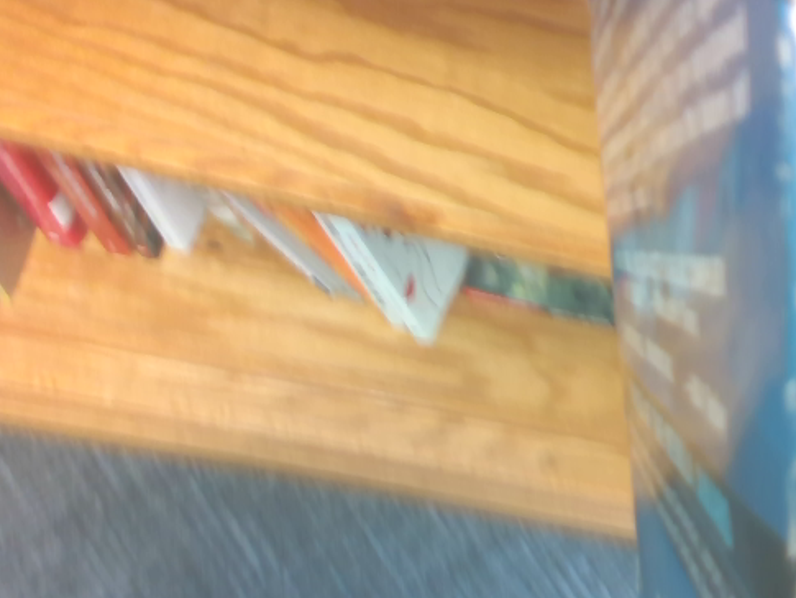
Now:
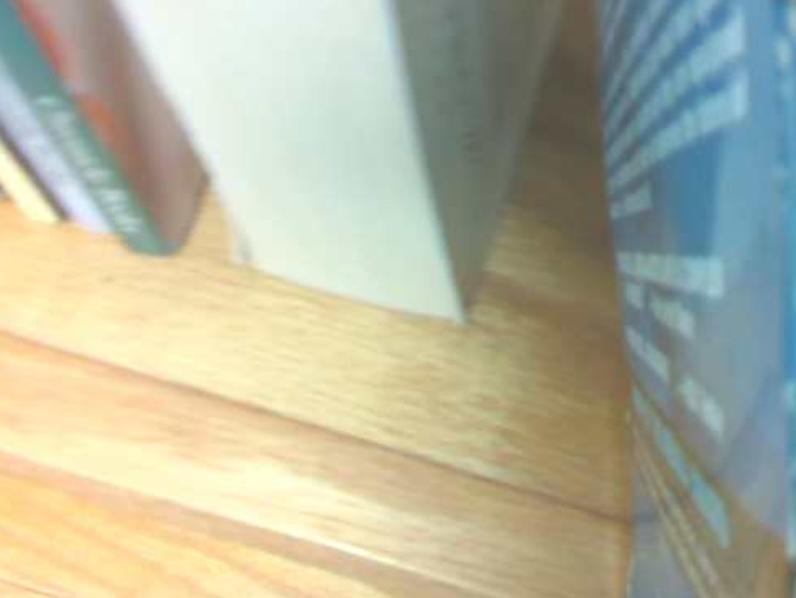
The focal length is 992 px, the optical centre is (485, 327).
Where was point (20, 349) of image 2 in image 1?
out of view
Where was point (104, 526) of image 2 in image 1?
[5, 56]
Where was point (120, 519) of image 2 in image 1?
[17, 51]
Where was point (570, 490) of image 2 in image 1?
out of view
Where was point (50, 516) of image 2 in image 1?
out of view
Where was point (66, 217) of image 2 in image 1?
out of view
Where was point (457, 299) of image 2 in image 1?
out of view
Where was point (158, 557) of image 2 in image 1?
[51, 76]
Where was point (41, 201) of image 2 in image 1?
out of view
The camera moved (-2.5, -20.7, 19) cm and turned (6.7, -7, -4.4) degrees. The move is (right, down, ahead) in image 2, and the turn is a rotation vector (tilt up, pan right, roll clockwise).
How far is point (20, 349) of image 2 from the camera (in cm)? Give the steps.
In image 1: out of view, so can't triangulate
Depth by eye ≈ 16.7 cm
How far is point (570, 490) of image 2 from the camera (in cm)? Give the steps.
In image 1: out of view, so can't triangulate
Depth by eye ≈ 17.1 cm
